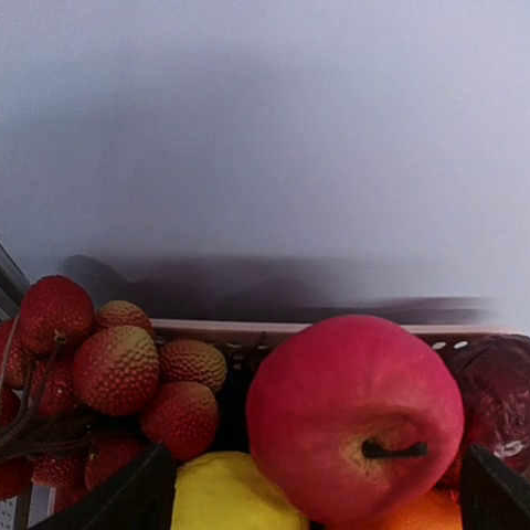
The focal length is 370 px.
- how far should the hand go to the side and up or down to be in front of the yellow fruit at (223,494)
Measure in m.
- Left 0.036 meters and down 0.044 meters.
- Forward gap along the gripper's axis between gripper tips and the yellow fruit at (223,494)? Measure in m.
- About 0.017 meters.
